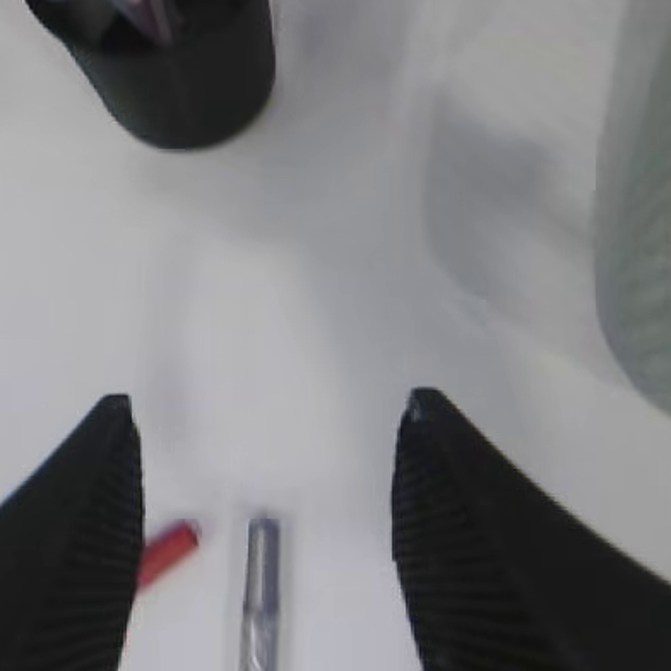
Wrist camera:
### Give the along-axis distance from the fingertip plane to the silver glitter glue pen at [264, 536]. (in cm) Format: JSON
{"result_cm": 14.5}

